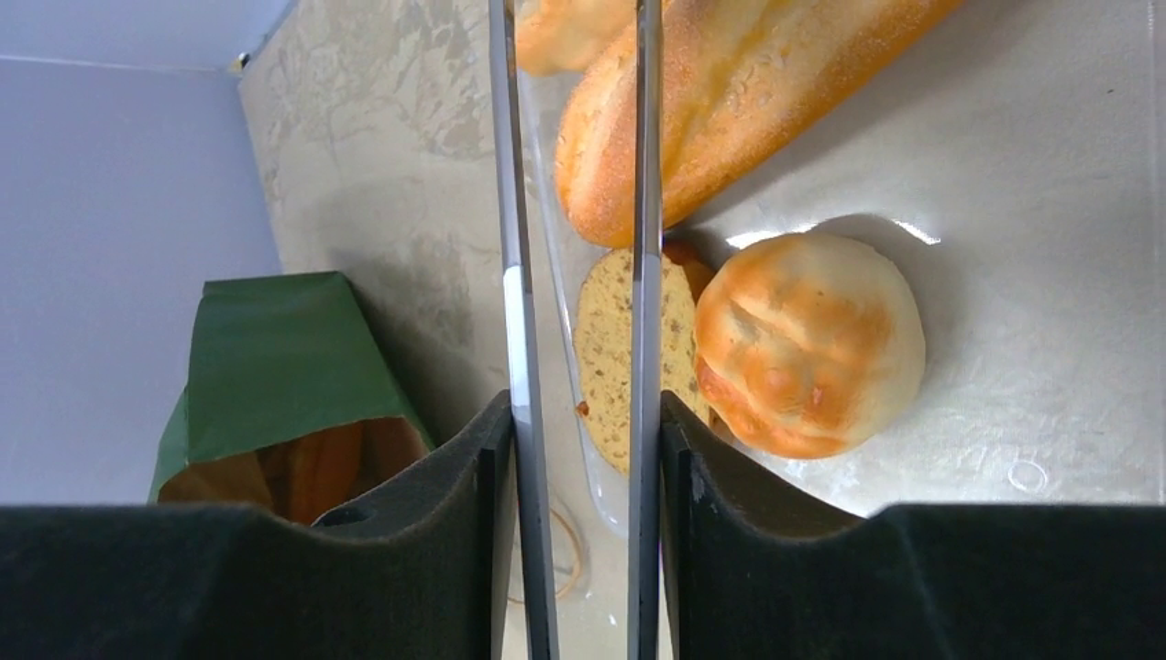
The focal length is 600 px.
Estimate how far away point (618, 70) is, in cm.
20.4
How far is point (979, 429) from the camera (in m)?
0.193
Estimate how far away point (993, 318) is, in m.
0.183
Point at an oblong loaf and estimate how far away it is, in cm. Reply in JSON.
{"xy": [766, 58], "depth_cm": 16.6}
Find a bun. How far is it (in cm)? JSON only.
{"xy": [811, 349], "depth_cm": 18.0}
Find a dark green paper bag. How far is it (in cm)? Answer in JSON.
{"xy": [293, 426], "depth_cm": 33.5}
